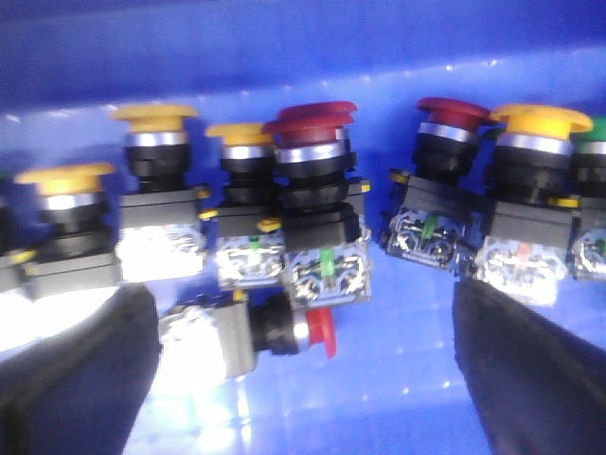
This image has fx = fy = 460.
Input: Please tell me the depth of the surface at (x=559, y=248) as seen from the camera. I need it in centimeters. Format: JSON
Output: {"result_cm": 19}
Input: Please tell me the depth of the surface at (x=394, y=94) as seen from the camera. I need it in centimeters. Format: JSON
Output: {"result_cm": 24}
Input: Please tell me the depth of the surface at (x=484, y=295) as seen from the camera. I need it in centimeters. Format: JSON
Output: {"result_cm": 9}
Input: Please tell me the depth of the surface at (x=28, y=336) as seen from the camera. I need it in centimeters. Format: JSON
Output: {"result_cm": 21}
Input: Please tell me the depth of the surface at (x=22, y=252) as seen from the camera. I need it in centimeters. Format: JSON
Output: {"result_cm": 21}
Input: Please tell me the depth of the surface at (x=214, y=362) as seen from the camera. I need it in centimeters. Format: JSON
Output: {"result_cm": 22}
